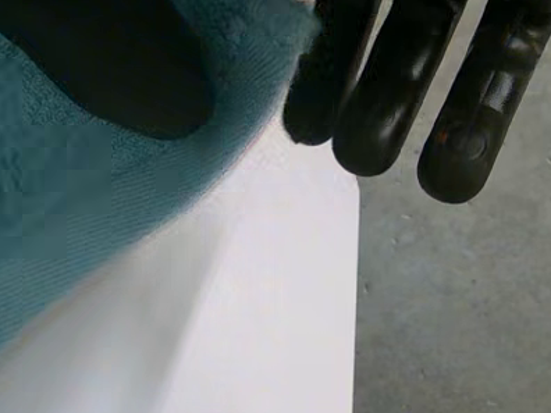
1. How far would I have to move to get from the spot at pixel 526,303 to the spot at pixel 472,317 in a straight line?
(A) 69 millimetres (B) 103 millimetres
(A) 69 millimetres
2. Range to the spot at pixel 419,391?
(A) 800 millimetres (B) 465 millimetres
(A) 800 millimetres
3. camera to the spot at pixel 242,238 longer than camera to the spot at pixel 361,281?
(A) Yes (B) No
(B) No
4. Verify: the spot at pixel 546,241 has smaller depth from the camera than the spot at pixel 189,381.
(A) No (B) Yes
(A) No
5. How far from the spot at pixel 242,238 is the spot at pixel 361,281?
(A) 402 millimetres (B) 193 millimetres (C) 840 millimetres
(A) 402 millimetres
